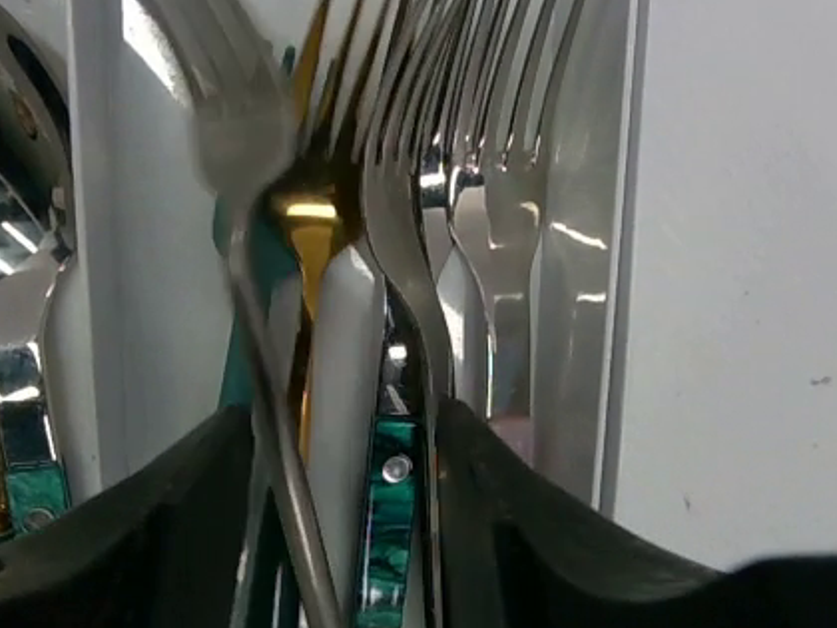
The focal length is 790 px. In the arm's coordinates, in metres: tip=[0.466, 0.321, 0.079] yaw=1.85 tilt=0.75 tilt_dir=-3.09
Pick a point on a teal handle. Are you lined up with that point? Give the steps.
Teal handle: pixel (399, 449)
Where the gripper would land if it went straight down: (318, 378)
Offset right in the image: about 0.018 m
Offset up in the image: about -0.017 m
Image right, in the arm's axes = (cos(yaw), sin(yaw)) = (cos(1.85), sin(1.85)) = (-0.276, 0.961)
Image up, in the arm's axes = (-sin(yaw), cos(yaw)) = (-0.961, -0.276)
Move = offset right * image right + offset up * image up = 0.018 * (-0.276, 0.961) + (-0.017) * (-0.961, -0.276) = (0.011, 0.022) m
Target = tip + move = (0.466, 0.321) + (0.011, 0.022) = (0.477, 0.343) m
Distance to move = sqrt(0.011^2 + 0.022^2) = 0.025 m
Lined up (within 0.02 m)? 0.025 >= 0.02, so no
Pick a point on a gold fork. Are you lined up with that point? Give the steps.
Gold fork: pixel (315, 200)
Where the gripper would land if it went straight down: (318, 378)
Offset right in the image: about -0.001 m
Offset up in the image: about 0.041 m
Image right, in the arm's axes = (cos(yaw), sin(yaw)) = (cos(1.85), sin(1.85)) = (-0.276, 0.961)
Image up, in the arm's axes = (-sin(yaw), cos(yaw)) = (-0.961, -0.276)
Move = offset right * image right + offset up * image up = -0.001 * (-0.276, 0.961) + 0.041 * (-0.961, -0.276) = (-0.039, -0.012) m
Target = tip + move = (0.466, 0.321) + (-0.039, -0.012) = (0.427, 0.309) m
Distance to move = sqrt((-0.039)^2 + (-0.012)^2) = 0.041 m
Lined up (within 0.02 m)? 0.041 >= 0.02, so no
